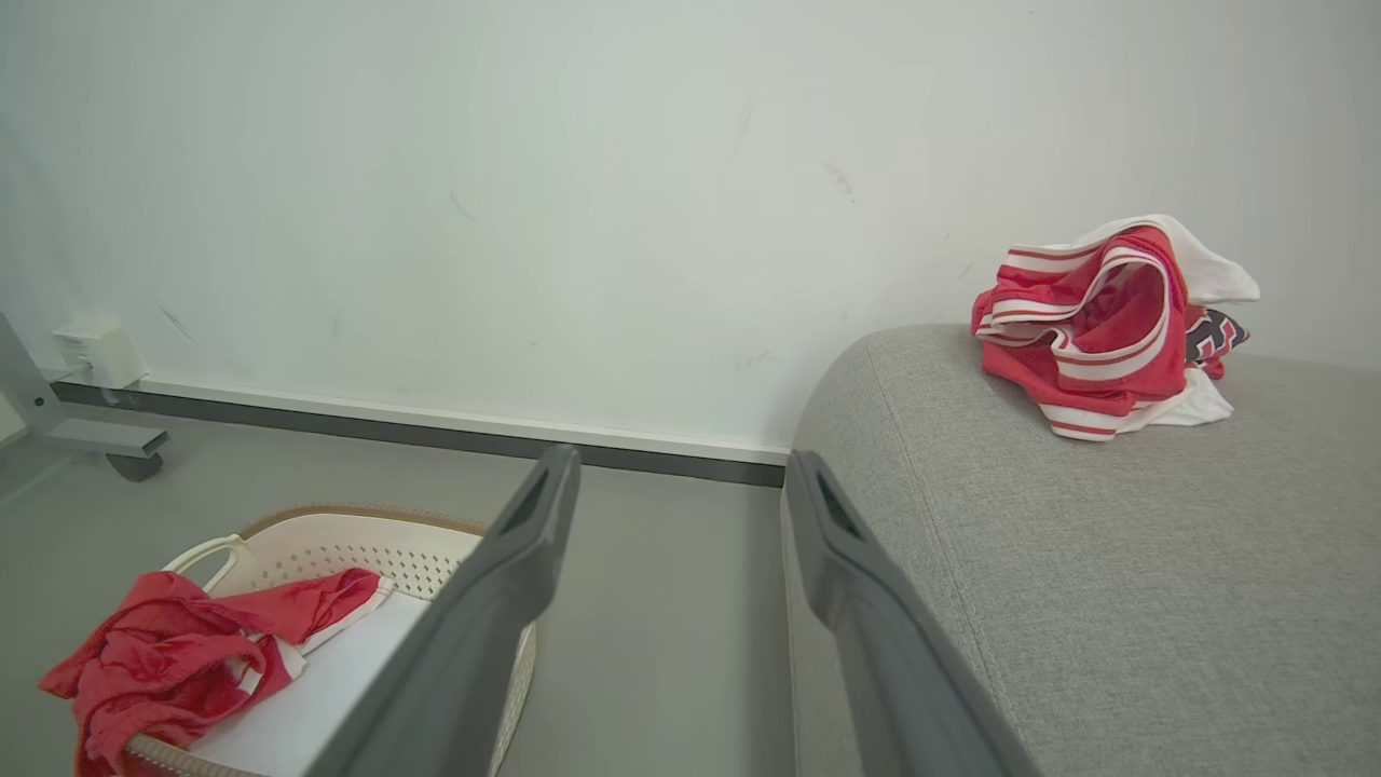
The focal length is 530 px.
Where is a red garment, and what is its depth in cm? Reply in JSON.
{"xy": [146, 678], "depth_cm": 35.6}
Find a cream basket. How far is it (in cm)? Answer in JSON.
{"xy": [314, 541], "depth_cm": 51.2}
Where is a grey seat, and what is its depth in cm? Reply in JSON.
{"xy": [1144, 568], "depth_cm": 23.7}
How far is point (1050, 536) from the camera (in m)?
0.260
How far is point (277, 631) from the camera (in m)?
0.443
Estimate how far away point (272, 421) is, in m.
0.816
